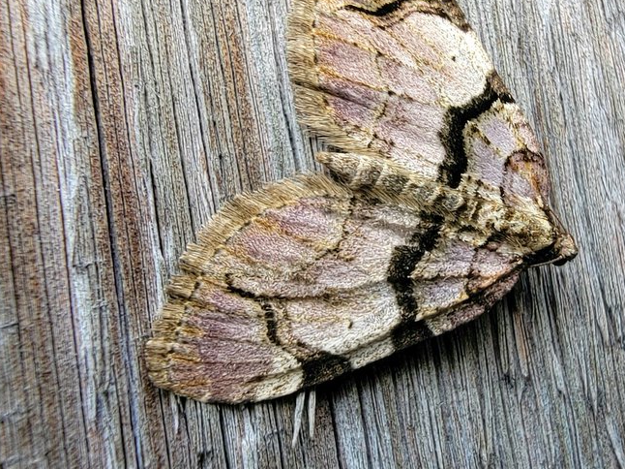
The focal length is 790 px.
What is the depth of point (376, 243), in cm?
3.2
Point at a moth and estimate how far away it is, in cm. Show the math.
Pixel: (375, 198)
Edges: (253, 400), (455, 3)
Size in pixels = √((455 - 253)² + (400 - 3)²) = 445 px
True size ≈ 1.8 cm
Distance from the camera = focal length × true size / size in pixels = 790 × 1.8 / 445 = 3.2 cm
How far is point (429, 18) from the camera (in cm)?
3.3
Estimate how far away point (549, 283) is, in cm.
3.4
